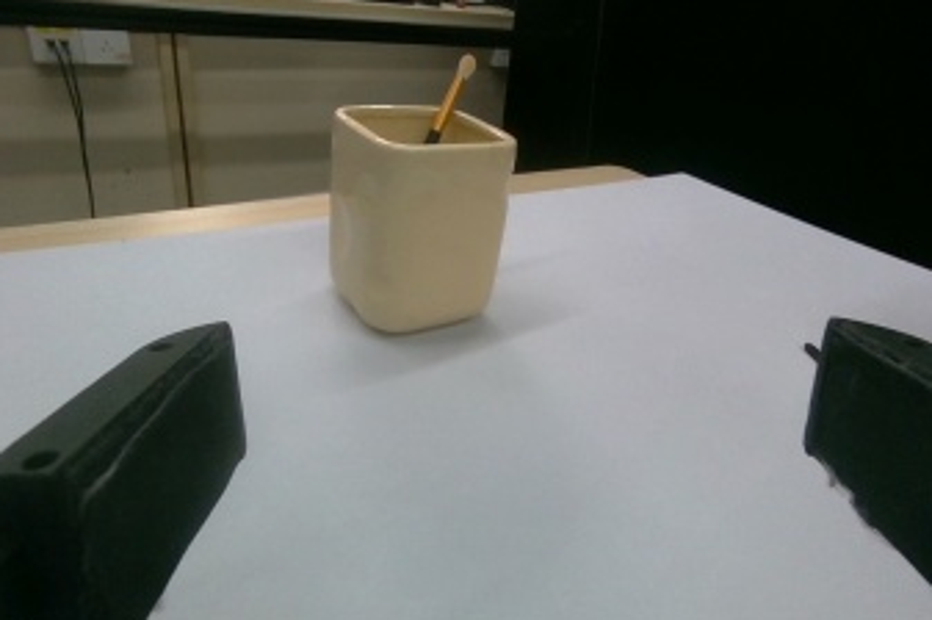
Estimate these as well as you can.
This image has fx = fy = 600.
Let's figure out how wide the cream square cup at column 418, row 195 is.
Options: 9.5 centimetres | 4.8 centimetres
9.5 centimetres
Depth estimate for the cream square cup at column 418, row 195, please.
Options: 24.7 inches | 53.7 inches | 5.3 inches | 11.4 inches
11.4 inches
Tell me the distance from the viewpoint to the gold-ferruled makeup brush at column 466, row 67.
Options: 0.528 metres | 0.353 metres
0.353 metres
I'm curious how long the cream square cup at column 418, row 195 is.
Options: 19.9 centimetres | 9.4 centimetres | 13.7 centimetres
13.7 centimetres
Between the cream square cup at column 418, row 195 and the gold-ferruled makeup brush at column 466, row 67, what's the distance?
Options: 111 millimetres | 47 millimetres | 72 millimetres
111 millimetres
